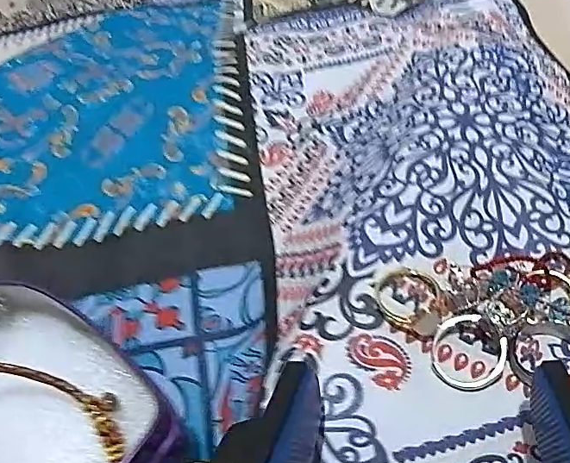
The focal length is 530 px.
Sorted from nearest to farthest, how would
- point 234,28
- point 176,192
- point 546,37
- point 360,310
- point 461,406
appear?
point 461,406 → point 360,310 → point 176,192 → point 546,37 → point 234,28

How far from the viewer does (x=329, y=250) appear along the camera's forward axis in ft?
0.56

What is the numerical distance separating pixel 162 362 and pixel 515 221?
0.13 meters

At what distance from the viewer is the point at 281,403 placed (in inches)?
4.13

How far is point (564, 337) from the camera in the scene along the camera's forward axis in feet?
0.44

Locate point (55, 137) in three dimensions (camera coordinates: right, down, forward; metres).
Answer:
(-0.124, -0.048, 0.261)

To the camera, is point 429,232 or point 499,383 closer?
point 499,383

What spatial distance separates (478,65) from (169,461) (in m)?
0.19

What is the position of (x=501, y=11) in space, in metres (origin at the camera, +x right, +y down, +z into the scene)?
(0.113, -0.124, 0.258)

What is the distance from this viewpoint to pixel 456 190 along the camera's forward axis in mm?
169

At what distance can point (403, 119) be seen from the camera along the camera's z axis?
7.89 inches

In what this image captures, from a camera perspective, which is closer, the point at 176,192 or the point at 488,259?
the point at 488,259

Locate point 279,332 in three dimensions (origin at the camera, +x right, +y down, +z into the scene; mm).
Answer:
(-2, 32, 170)

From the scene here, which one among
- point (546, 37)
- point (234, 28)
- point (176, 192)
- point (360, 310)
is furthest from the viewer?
point (234, 28)

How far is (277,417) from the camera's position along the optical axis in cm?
10.0

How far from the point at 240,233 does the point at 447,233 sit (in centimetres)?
9.1

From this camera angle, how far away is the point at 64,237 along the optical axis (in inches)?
8.80

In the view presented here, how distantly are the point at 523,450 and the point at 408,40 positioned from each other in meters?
0.21

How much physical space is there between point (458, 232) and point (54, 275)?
0.537ft

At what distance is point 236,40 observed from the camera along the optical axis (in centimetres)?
29.8

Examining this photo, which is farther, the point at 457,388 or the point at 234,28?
the point at 234,28

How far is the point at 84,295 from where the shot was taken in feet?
0.68

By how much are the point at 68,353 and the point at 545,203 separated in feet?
0.55
